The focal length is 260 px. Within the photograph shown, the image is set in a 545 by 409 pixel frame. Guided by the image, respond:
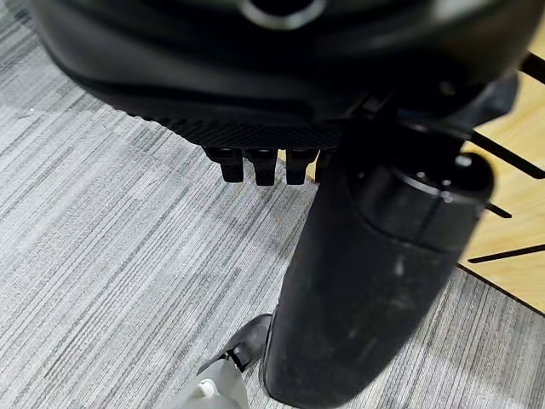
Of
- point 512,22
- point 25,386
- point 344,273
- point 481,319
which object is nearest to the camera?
point 512,22

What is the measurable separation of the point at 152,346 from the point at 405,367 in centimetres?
55.8

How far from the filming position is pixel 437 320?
24.78 inches

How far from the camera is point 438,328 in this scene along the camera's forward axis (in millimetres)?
624

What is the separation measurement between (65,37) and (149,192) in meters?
0.67

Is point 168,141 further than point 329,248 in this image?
Yes

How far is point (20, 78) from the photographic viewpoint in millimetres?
704

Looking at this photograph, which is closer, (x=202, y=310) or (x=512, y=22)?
(x=512, y=22)

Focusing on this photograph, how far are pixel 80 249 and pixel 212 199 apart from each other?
0.31 metres

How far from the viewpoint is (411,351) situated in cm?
60.3

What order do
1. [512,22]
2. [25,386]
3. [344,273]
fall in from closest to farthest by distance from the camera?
[512,22], [344,273], [25,386]

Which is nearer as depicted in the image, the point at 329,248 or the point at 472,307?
the point at 329,248

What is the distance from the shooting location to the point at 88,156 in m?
0.65

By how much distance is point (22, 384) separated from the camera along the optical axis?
495 millimetres

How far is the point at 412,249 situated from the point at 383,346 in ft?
0.10

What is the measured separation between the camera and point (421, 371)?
592 mm

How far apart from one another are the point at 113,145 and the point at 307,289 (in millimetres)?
780

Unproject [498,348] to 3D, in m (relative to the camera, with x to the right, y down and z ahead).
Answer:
(0.513, 0.321, 0.624)

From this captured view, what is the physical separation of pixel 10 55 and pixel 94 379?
3.045ft

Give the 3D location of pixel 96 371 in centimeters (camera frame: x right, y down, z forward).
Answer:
(-38.2, 31.3, 51.7)

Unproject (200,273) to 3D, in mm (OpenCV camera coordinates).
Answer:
(-197, 133, 592)

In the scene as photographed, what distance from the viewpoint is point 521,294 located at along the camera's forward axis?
575 mm

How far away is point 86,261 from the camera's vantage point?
22.76 inches
